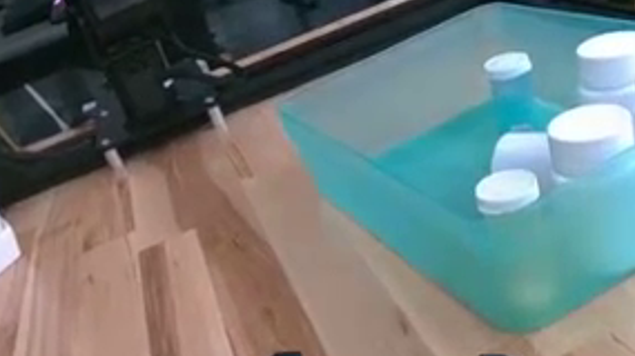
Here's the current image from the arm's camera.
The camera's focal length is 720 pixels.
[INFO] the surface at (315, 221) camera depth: 48.3 cm
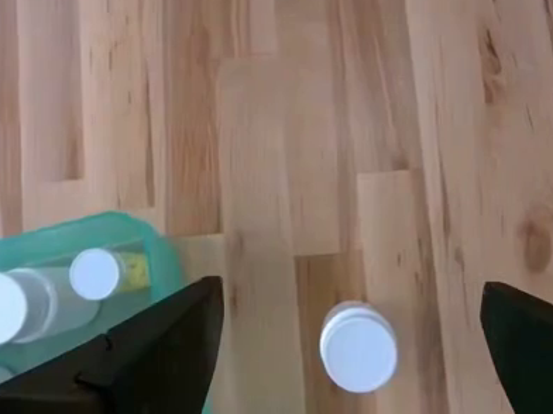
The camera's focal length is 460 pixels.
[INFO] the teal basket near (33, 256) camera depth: 25.3 cm
